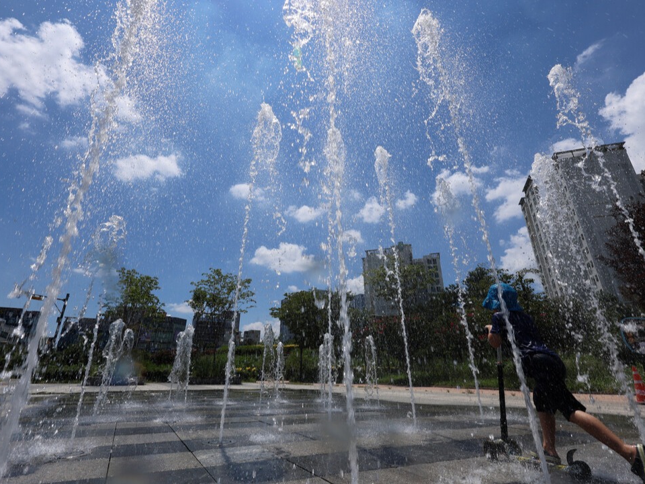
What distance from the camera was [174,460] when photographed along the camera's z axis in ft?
10.6

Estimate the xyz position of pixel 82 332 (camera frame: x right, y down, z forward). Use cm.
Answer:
(-2257, 853, 3250)

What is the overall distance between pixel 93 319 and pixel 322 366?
151 feet

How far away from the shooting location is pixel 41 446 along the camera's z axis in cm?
376

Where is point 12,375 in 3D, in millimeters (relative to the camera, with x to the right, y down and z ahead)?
(-17294, 7458, 19205)

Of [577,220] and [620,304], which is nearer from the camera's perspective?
[620,304]

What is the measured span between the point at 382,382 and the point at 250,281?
1125cm

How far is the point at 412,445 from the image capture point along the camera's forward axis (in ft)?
12.9

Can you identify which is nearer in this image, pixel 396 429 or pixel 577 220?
pixel 396 429

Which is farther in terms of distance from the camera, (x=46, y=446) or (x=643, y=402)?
(x=643, y=402)

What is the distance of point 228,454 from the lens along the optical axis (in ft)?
11.3

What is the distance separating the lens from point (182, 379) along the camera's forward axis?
1690 centimetres

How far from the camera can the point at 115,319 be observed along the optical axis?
73.8 ft

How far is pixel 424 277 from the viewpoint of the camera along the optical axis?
28.2 metres

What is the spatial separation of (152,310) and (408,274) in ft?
61.3

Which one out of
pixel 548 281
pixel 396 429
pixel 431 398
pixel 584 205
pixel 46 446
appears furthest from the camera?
pixel 548 281

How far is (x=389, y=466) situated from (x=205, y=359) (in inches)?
800

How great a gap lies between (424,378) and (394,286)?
11418 mm

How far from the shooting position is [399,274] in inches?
1107

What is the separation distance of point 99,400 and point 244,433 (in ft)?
22.7

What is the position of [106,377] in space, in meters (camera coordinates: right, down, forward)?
(-9.46, 5.94, 15.17)

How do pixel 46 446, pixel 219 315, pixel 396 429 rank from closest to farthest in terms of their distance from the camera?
pixel 46 446 → pixel 396 429 → pixel 219 315

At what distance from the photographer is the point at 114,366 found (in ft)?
53.6
